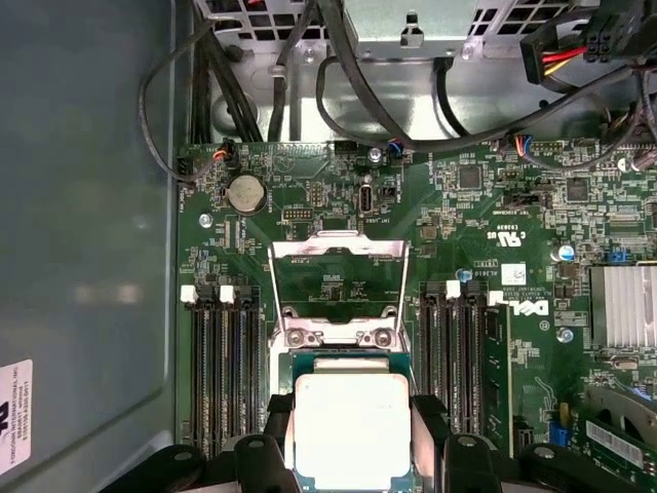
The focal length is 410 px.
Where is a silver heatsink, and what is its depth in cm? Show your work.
Location: (621, 303)
Endpoints: (623, 266), (623, 347)
Apparent size = 347 - 266 = 81 px
Real size ~ 4.2 cm
Depth = focal length * real size / apparent size = 410 * 4.2 / 81 = 21.3 cm
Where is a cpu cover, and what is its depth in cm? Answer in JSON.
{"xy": [337, 277], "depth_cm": 22.3}
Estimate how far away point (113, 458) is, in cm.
16.7
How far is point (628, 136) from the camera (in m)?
0.215
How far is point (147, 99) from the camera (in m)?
0.198
